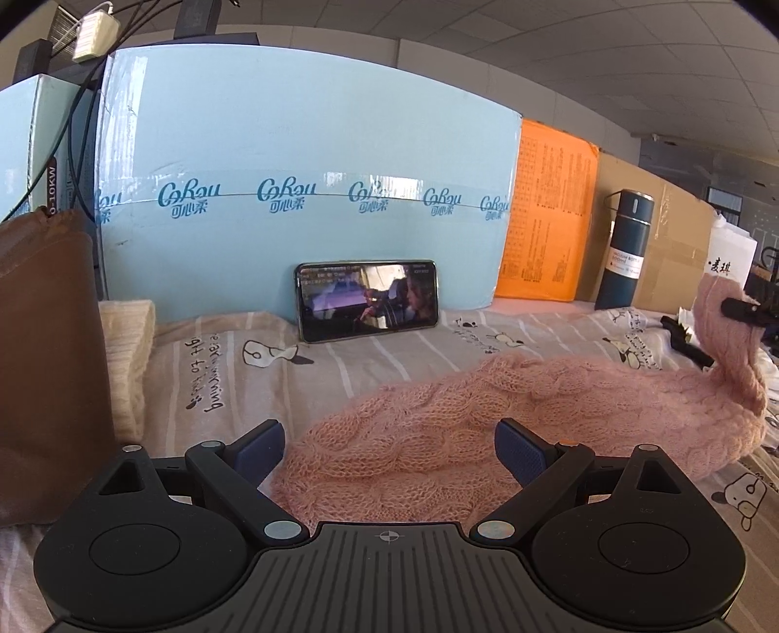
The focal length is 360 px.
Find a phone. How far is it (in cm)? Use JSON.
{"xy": [344, 300], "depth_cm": 35.1}
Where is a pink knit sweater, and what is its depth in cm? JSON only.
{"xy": [412, 451], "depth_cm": 19.0}
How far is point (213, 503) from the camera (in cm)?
7.2
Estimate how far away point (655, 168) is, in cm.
454.3
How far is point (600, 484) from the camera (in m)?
0.080
